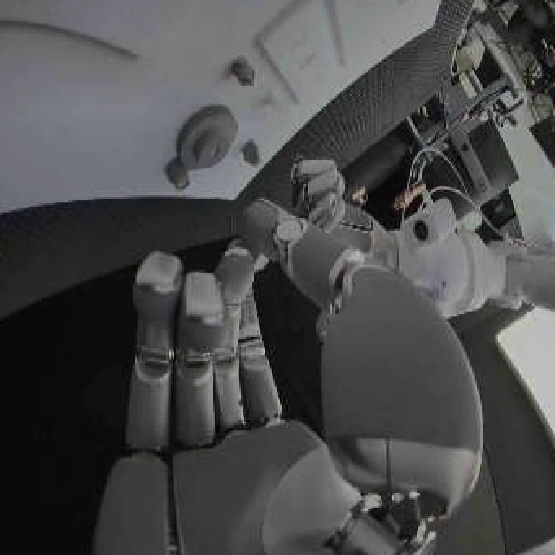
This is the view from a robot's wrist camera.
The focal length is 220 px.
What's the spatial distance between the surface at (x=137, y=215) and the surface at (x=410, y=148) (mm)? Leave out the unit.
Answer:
1476
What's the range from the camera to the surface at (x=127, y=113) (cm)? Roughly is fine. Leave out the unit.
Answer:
12
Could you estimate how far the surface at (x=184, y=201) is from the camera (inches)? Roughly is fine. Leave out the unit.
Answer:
11
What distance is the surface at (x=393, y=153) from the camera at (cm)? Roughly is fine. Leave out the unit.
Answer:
117
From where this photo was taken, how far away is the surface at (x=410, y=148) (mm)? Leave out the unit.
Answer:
1143
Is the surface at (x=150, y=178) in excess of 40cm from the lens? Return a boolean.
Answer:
false
